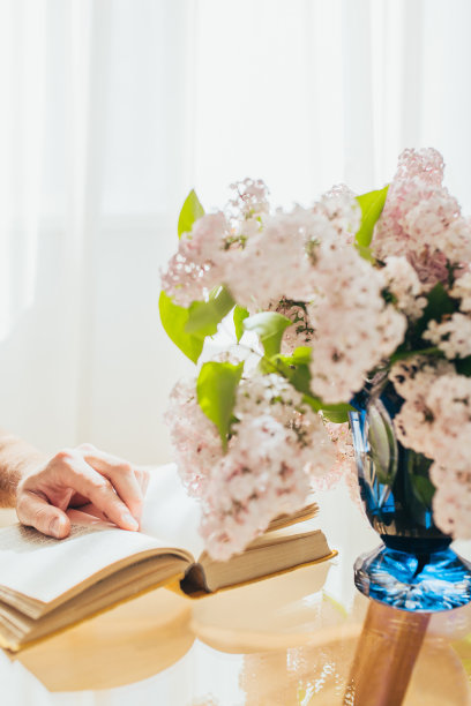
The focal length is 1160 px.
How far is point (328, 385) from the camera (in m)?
1.05
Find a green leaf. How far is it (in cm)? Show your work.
Location: (218, 393)
Edge pixels: (218, 362), (224, 448)
Apparent span = sqrt((224 - 218)^2 + (448 - 362)^2) = 86 px
Actual span ≈ 8.5 cm
Distance = focal length * actual span / apparent span = 1160 * 8.5 / 86 = 114.7 cm
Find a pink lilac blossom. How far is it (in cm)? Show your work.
Location: (263, 465)
Edge pixels: (219, 557), (296, 391)
Apparent span = sqrt((296 - 219)^2 + (557 - 391)^2) = 183 px
Actual span ≈ 16.9 cm
Distance = focal length * actual span / apparent span = 1160 * 16.9 / 183 = 107.1 cm
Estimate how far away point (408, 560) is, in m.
1.30
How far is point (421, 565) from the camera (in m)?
1.30
